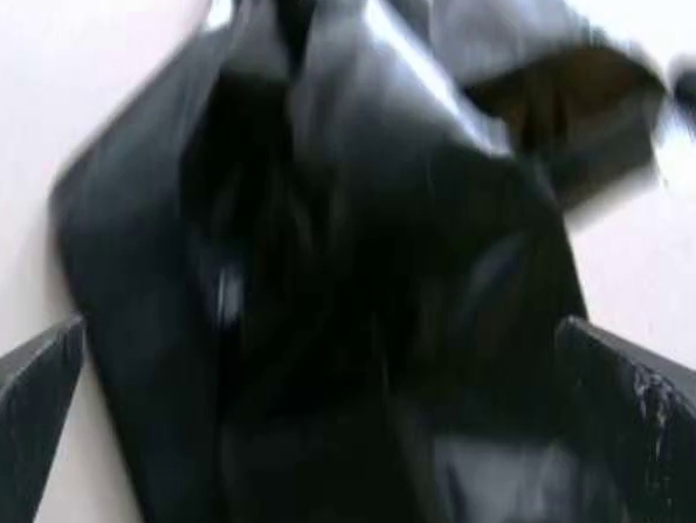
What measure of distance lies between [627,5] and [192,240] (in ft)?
1.56

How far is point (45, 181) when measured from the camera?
28.9cm

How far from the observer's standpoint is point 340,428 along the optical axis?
11.42 inches

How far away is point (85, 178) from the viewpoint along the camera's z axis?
279 millimetres

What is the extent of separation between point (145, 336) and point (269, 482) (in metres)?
0.09

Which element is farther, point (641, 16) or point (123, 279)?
point (641, 16)

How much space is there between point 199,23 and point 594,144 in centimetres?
22.8

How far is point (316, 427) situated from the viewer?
28.8 cm

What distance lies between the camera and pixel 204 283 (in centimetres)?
28.6

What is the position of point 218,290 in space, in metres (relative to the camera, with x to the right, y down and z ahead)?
(-0.066, 0.011, 0.285)

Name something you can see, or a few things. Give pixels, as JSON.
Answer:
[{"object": "trash bag", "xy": [359, 366]}]

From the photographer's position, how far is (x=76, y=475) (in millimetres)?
280

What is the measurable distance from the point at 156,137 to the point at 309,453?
14.5 centimetres

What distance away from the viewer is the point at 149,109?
29.4 centimetres

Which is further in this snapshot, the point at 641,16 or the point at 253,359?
the point at 641,16

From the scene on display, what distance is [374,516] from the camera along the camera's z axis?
297 millimetres

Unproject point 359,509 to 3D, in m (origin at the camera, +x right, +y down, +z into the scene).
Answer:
(0.006, 0.097, 0.295)
